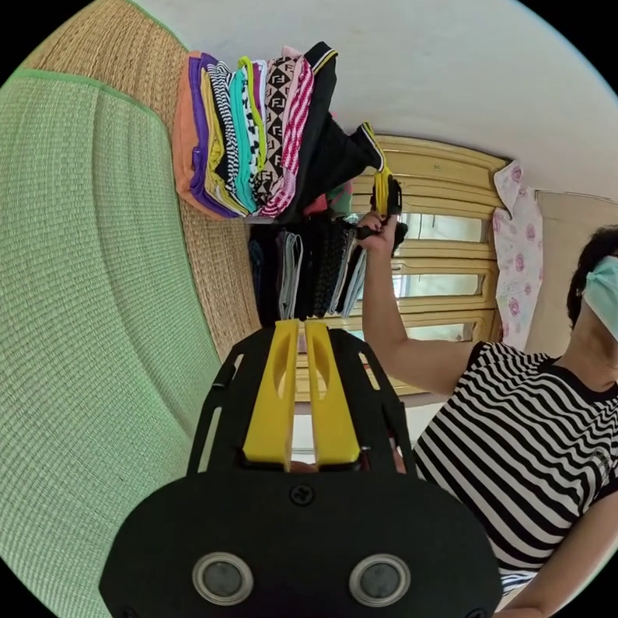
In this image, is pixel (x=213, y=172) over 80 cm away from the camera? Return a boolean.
false

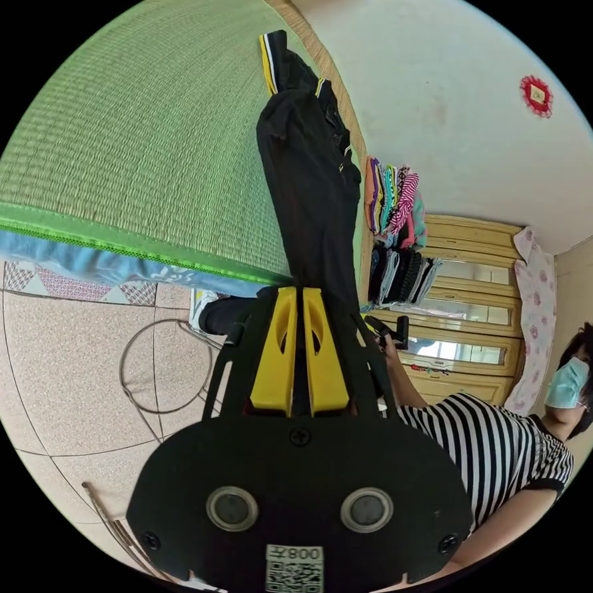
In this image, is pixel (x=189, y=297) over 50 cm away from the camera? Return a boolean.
true

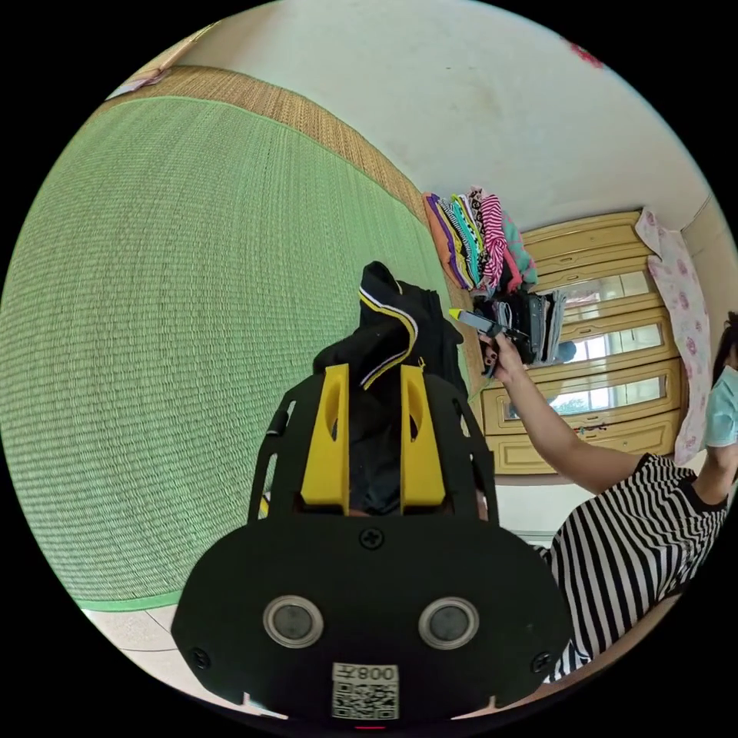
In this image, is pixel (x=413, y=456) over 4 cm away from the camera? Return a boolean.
true

